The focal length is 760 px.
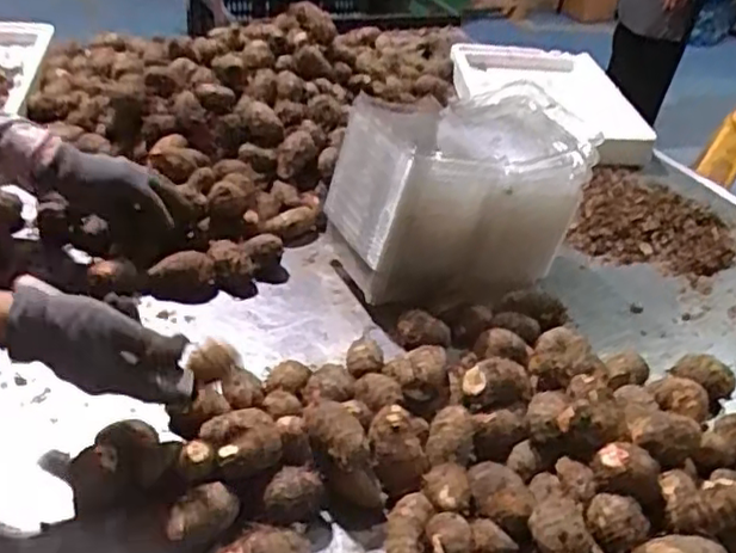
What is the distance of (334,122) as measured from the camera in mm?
1088

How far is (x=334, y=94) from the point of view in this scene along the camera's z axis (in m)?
1.130

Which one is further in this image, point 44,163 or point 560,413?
point 44,163

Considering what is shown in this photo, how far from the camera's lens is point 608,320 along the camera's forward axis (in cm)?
93.2

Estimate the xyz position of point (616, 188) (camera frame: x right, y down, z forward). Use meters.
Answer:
(0.372, -0.133, 1.146)

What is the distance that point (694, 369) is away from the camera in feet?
2.657

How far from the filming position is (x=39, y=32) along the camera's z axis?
112.5 cm

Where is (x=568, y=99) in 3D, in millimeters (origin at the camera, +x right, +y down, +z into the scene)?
(403, -355, 1535)

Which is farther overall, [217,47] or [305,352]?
[217,47]

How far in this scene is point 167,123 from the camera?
1049 mm

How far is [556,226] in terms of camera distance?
3.050 feet

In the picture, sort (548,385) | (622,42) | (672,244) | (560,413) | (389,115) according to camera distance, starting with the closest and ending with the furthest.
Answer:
(560,413), (548,385), (389,115), (672,244), (622,42)

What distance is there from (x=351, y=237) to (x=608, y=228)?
0.410m

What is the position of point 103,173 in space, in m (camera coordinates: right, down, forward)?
(-0.291, -0.113, 0.835)

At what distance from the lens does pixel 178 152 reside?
1016 millimetres

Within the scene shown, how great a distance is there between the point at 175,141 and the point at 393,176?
38.5cm

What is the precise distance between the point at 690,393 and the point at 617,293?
233mm

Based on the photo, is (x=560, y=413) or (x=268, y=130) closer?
(x=560, y=413)

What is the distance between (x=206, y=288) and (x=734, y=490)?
58.7 centimetres

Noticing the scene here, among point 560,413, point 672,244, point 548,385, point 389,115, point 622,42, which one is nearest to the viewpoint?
point 560,413

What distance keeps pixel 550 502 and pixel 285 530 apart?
21.2 cm

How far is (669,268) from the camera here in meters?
1.029

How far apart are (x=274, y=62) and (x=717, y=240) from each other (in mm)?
671
